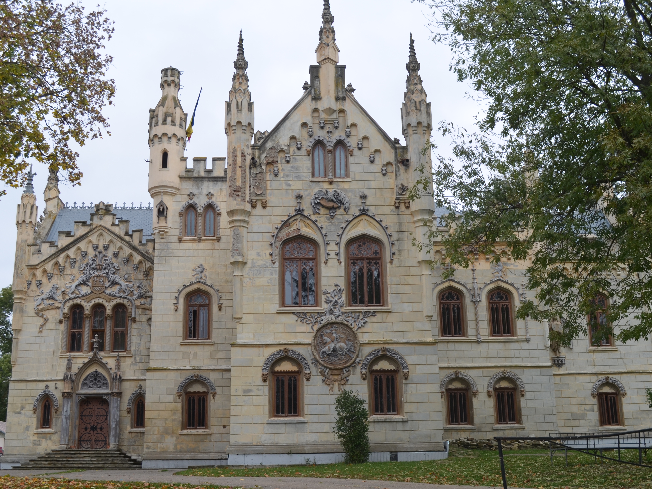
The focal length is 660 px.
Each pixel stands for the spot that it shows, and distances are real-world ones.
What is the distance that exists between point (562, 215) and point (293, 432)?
1309cm

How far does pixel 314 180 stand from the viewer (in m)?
27.5

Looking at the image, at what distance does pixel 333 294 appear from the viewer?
26.4m

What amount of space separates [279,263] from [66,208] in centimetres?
1942

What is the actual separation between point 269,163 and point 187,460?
43.4 ft

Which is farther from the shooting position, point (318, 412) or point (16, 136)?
point (318, 412)

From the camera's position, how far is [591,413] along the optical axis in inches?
1259

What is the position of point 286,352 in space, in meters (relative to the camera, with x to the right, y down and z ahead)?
(-1.53, 4.19, 25.70)

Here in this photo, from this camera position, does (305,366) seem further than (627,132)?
Yes

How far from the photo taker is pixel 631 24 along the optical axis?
1759 centimetres

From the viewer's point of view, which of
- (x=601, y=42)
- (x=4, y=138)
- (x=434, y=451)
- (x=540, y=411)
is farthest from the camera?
(x=540, y=411)

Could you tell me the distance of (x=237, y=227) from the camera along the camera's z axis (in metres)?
26.5

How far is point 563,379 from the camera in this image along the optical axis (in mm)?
32262

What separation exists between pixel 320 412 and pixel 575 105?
14300mm

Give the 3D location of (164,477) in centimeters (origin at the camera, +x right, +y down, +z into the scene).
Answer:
(-513, 740, 2086)

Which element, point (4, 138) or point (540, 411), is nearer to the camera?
point (4, 138)

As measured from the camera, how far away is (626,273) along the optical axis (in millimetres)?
31787

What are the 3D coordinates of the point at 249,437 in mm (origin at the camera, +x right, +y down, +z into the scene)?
(-2912, 7322, 25068)

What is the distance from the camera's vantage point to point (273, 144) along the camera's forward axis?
91.2 ft

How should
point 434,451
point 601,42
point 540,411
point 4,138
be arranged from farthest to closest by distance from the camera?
point 540,411 → point 434,451 → point 601,42 → point 4,138

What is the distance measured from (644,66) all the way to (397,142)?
12728mm

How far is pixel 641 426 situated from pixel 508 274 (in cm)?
952

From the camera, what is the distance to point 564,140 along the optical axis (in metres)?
18.2
